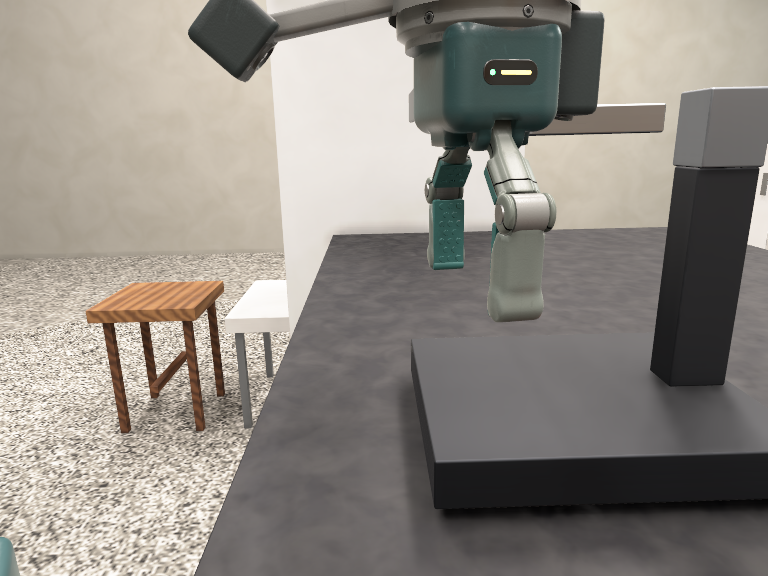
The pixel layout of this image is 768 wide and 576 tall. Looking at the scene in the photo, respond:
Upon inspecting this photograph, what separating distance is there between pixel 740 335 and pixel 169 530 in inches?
61.96

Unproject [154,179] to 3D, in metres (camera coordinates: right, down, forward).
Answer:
(-2.299, -1.087, 5.352)

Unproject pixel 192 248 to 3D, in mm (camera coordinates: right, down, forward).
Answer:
(-1988, -410, 5548)

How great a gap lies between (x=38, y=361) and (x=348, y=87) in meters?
2.445

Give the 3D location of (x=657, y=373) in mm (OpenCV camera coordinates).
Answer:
(252, 79, 493)

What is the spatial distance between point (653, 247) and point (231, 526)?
122.2 centimetres

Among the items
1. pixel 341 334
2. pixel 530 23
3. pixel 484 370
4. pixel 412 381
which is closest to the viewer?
pixel 530 23

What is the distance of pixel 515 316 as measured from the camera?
0.181 m

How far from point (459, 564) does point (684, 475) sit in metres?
0.174

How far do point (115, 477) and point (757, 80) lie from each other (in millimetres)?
6288

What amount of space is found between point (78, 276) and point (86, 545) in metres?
3.772

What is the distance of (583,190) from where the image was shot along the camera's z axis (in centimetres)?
547.3

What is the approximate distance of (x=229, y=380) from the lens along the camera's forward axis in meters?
2.602

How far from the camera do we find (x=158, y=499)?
174.3cm

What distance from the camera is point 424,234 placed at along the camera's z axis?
154.0 cm

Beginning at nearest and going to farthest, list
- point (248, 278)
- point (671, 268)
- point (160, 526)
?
point (671, 268) → point (160, 526) → point (248, 278)

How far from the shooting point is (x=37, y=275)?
4798mm

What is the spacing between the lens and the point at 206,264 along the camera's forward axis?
5.092m

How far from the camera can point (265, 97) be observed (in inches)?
203.45

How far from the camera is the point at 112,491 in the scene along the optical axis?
5.865ft

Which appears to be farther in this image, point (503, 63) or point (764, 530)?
point (764, 530)

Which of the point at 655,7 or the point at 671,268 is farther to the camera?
the point at 655,7

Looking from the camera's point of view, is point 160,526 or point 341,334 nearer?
point 341,334
